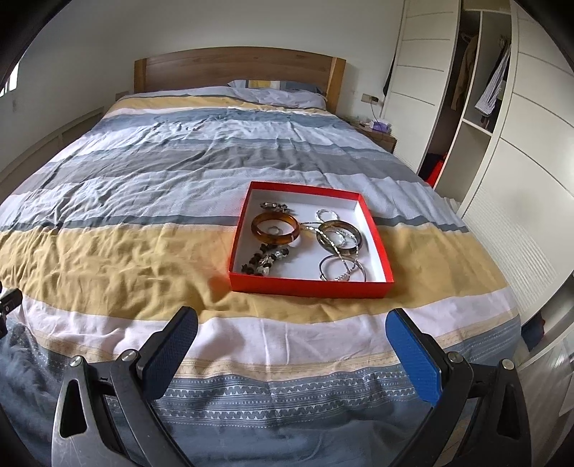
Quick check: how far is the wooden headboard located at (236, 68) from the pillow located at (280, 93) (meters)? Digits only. 0.484
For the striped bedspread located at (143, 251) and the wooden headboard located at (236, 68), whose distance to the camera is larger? wooden headboard
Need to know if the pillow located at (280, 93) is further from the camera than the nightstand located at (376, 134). No.
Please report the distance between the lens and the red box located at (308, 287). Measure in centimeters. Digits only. 24.9
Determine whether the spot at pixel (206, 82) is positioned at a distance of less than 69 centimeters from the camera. No.
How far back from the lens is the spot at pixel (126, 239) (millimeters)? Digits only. 277
